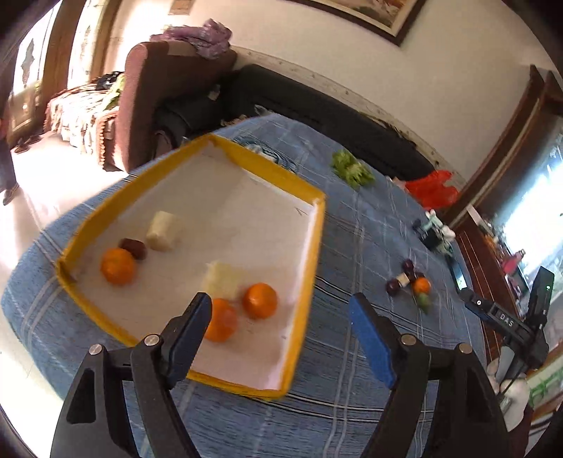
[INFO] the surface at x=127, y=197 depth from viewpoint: 8 inches
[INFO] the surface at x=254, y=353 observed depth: 7 inches
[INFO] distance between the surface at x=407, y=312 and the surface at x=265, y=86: 63 inches
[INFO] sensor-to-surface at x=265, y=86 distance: 51 inches
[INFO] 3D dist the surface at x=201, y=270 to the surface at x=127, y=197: 5 inches
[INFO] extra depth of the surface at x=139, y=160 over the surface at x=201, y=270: 37 inches
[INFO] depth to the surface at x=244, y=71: 50 inches
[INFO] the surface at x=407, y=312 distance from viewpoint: 12 inches
